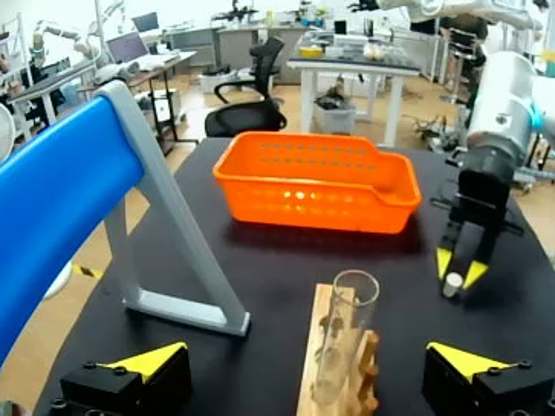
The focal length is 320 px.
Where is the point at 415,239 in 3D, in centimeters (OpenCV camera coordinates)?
(20.5, 4.6, 45.4)

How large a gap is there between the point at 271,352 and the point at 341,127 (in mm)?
2399

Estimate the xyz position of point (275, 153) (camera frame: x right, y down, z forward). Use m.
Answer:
(-0.003, -0.095, 0.562)

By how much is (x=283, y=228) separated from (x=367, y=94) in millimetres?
3292

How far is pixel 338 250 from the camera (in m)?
0.45

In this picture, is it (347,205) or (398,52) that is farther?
(398,52)

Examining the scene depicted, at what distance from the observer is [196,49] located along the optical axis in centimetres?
484.8

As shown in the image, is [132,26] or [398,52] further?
[132,26]

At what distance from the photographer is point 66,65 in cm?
267.0

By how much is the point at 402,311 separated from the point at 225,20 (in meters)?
4.56

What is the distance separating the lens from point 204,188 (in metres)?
0.58

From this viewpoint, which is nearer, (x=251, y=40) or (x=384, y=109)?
(x=384, y=109)

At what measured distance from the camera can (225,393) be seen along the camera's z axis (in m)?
0.29

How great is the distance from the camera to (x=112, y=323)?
0.35 m

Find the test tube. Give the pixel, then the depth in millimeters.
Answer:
(347, 334), 147 millimeters

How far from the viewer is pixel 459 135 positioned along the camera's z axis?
2061 mm

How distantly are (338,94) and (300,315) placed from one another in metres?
2.54

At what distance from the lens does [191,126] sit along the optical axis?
287.5 cm
